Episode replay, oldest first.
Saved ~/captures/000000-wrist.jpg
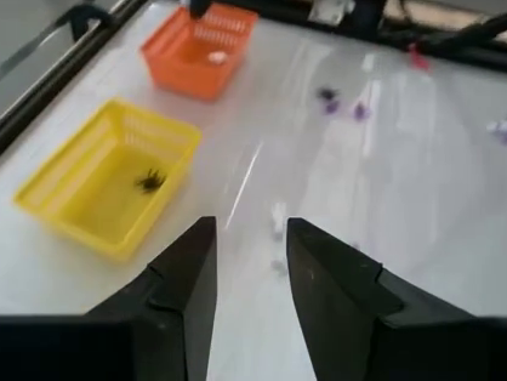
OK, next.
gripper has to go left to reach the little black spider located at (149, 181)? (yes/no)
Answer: yes
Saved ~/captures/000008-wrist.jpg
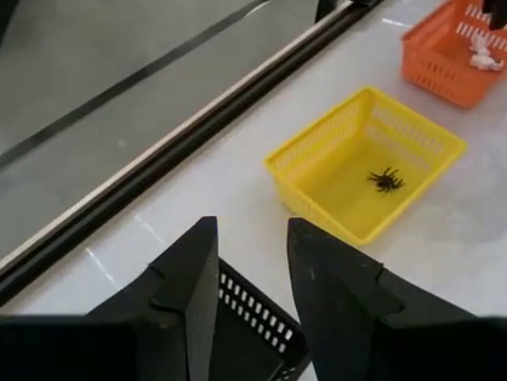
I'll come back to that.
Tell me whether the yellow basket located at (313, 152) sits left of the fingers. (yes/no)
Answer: no
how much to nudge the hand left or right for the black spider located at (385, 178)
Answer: right 0.154 m
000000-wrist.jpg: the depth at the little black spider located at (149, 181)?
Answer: 0.417 m
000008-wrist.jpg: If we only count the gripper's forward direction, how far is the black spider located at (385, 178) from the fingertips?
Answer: 0.266 m
